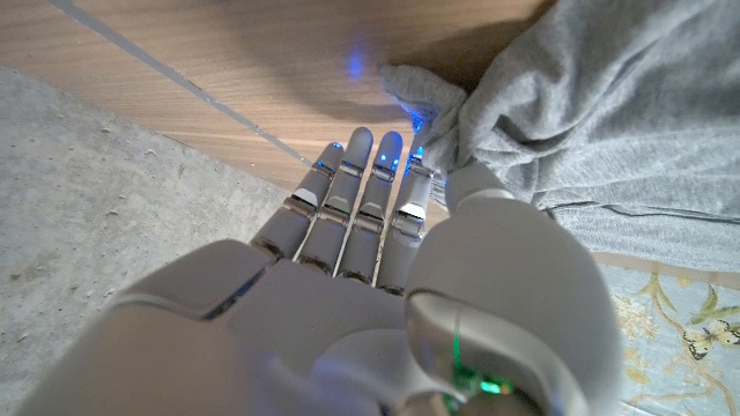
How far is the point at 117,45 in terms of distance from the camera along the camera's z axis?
16.1 cm

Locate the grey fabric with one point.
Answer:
[555, 104]

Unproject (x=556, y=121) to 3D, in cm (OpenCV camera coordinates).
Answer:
(6.6, -3.2, 9.3)

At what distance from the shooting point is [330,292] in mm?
71

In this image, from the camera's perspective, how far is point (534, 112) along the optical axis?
93 mm

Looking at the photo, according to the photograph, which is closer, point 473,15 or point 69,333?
point 473,15

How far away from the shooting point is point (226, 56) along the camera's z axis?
144 millimetres

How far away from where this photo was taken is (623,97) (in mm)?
88

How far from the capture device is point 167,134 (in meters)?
0.35

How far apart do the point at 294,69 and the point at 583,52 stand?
0.13 metres

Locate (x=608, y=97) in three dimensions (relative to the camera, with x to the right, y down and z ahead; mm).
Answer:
(80, -38, 88)

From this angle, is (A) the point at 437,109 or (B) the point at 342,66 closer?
(A) the point at 437,109

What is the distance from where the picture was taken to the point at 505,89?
9.0cm

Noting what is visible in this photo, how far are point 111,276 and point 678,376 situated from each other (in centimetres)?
95.4

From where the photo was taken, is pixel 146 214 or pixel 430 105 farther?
pixel 146 214

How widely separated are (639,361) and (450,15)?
0.73 meters

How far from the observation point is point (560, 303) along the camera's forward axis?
47 millimetres

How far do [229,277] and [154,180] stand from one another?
1.351 ft
